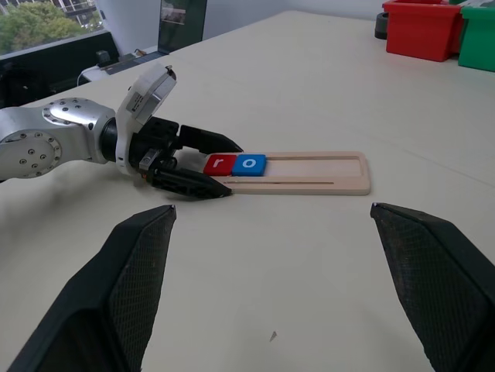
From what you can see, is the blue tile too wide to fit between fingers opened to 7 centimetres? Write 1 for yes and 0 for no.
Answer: 0
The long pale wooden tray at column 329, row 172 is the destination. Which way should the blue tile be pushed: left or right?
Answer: Right.
